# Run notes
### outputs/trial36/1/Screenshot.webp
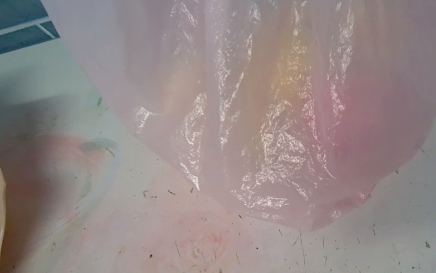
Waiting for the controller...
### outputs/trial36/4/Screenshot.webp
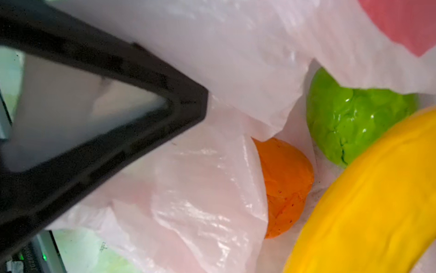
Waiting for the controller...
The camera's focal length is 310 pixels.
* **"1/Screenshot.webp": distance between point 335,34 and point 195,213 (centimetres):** 20.6
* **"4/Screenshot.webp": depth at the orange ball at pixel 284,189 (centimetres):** 18.0
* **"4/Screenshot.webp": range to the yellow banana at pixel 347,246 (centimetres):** 5.8
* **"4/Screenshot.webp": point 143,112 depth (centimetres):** 11.5
